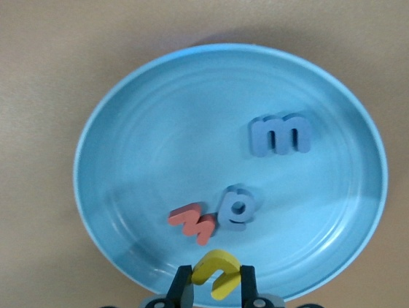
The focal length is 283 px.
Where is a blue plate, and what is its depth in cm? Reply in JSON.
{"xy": [161, 132], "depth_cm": 17.9}
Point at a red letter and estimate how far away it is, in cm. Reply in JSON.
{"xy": [195, 222], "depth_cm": 20.4}
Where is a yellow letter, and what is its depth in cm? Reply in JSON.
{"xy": [216, 260], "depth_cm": 14.9}
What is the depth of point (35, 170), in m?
0.198
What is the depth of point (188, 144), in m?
0.184
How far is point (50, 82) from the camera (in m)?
0.168
